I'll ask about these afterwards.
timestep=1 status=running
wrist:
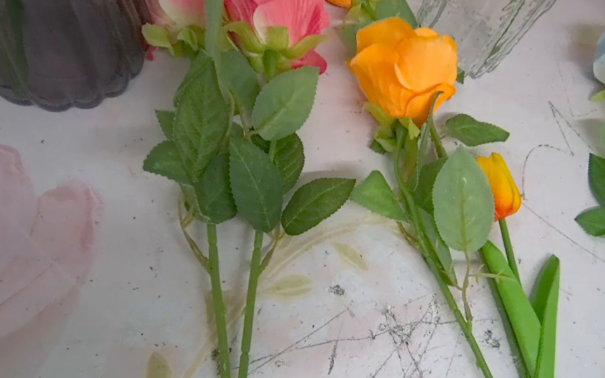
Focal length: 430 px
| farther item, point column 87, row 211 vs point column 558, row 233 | point column 558, row 233 |
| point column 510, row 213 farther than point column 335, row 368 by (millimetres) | 37 |
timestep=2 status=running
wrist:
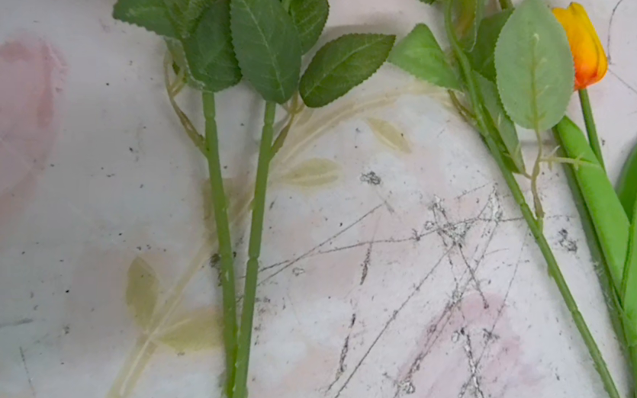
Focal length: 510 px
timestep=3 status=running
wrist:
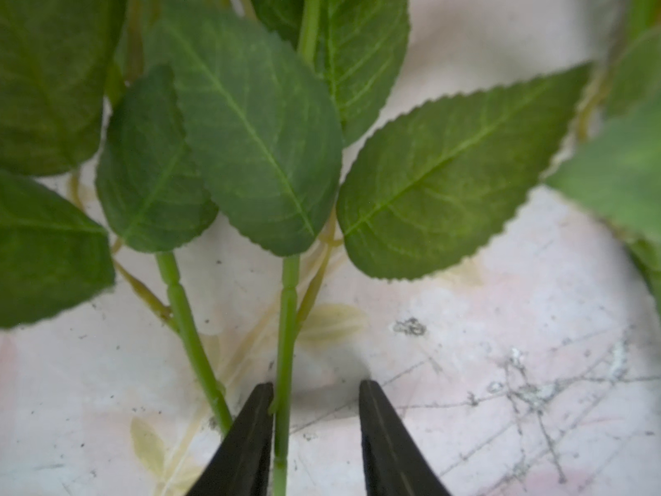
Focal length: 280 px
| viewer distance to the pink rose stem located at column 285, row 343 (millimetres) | 85 |
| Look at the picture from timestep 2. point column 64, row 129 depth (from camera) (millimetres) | 235 |
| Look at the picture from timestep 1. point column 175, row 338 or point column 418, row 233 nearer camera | point column 175, row 338 |
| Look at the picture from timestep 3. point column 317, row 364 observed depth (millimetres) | 96 |
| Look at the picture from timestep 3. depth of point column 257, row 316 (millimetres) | 91 |
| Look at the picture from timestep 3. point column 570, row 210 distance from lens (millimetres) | 83 |
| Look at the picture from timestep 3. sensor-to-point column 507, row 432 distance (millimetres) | 102 |
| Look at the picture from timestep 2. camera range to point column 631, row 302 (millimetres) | 241 |
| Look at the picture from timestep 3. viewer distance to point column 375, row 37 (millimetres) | 62 |
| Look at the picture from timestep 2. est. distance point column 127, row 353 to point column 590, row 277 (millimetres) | 221 |
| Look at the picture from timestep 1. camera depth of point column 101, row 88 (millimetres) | 272 |
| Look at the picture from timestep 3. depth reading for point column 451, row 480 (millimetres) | 108 |
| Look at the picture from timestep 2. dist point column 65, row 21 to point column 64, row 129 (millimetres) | 47 |
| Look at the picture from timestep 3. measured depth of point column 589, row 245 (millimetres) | 85 |
